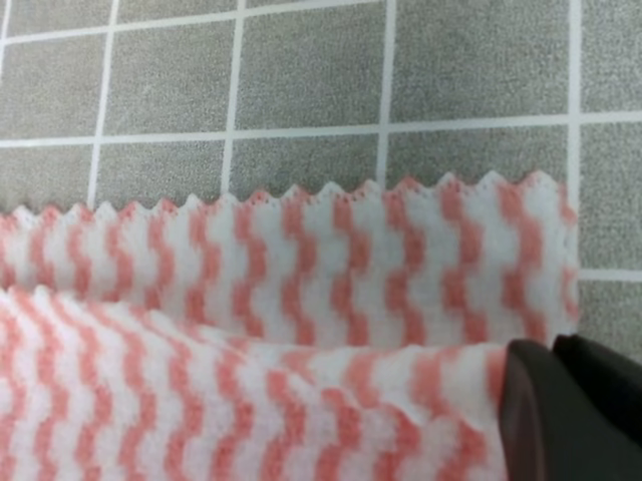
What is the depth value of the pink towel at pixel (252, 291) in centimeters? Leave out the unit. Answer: 17.2
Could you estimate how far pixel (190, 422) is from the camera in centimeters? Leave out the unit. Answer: 16.7
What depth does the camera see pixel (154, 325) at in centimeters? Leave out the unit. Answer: 17.6
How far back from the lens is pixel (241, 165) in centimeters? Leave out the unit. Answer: 18.1
